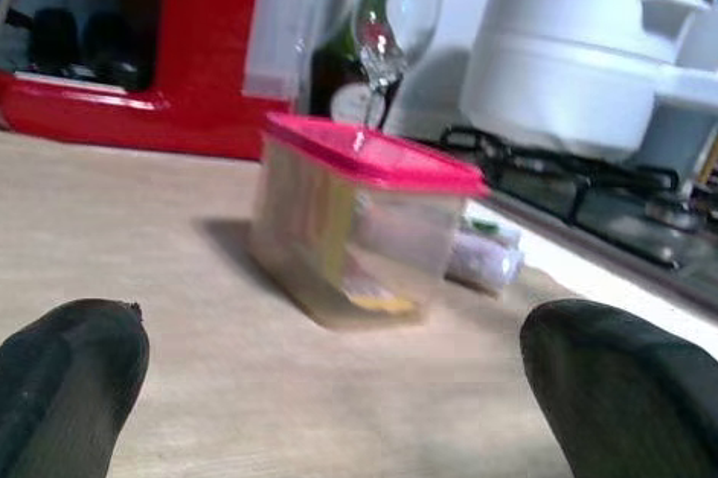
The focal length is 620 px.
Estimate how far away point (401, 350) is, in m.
0.227
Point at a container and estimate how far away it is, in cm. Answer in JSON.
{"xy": [360, 215], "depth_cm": 22.4}
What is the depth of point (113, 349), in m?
0.086
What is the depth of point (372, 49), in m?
0.570
